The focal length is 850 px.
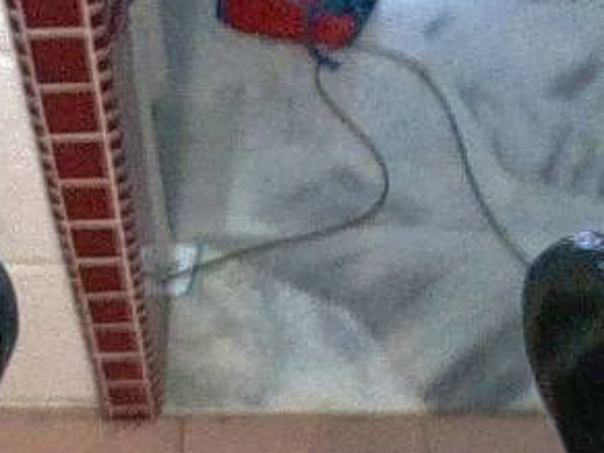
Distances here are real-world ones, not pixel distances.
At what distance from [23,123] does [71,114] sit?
1.61 inches

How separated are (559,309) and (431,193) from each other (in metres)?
1.130

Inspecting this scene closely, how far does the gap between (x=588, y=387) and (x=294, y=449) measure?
0.859m

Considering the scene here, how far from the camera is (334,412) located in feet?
3.123

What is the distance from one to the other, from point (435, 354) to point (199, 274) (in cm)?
30.5

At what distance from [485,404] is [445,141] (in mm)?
461

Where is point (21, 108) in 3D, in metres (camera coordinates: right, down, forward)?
(-0.209, -0.088, 0.621)

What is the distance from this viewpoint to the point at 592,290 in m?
0.091

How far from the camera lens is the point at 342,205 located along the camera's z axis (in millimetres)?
1189

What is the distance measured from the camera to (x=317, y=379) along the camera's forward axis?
98.1 centimetres

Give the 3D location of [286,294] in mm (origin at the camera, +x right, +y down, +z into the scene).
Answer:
(-23, 85, 1068)

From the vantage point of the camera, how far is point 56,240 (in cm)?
73.1

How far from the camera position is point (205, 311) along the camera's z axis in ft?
3.417

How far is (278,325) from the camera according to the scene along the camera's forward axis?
103.2cm

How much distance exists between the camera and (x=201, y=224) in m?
1.151

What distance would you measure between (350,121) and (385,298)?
1.181 ft

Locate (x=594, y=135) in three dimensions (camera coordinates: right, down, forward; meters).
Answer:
(0.429, -0.135, 1.327)

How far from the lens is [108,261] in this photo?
74.7 centimetres
